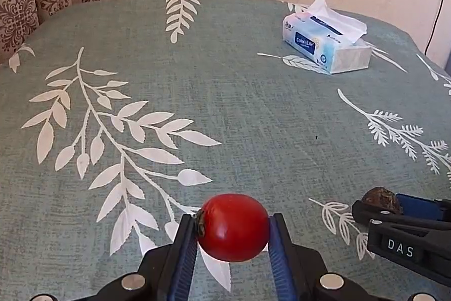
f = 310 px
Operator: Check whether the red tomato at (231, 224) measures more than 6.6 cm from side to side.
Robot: nope
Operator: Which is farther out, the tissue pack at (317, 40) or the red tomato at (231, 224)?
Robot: tissue pack
